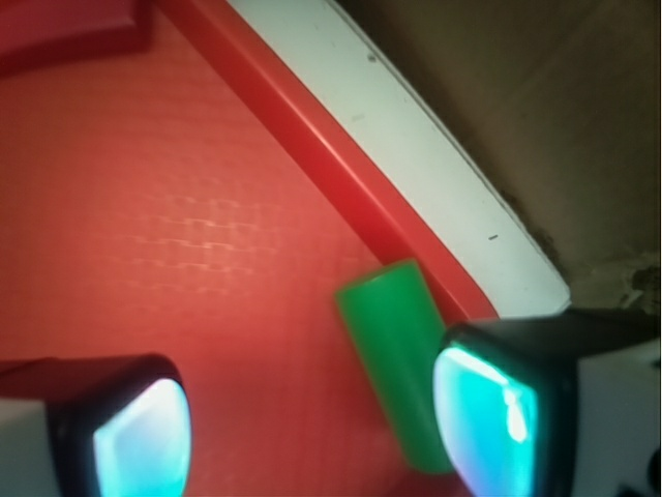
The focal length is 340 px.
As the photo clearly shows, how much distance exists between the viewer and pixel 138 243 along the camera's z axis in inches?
5.18

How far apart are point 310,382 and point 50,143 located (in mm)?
145

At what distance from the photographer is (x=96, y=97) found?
0.452 ft

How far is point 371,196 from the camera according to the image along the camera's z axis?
122 mm

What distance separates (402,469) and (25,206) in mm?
183

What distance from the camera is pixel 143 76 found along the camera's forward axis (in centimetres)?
14.0

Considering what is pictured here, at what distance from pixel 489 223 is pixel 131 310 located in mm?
149

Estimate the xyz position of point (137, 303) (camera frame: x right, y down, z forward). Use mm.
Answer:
(-68, 19, 129)

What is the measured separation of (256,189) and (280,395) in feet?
0.263

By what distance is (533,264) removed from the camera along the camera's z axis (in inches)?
5.54

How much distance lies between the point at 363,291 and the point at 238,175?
0.070 m

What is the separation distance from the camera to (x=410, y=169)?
14.2 centimetres

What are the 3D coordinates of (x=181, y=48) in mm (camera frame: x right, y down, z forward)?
(-57, -89, 142)

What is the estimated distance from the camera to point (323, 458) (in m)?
0.126

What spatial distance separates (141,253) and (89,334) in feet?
0.120

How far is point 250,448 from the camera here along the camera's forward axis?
125 millimetres

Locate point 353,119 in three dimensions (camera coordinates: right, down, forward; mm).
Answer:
(16, -56, 143)

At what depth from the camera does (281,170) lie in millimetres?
139
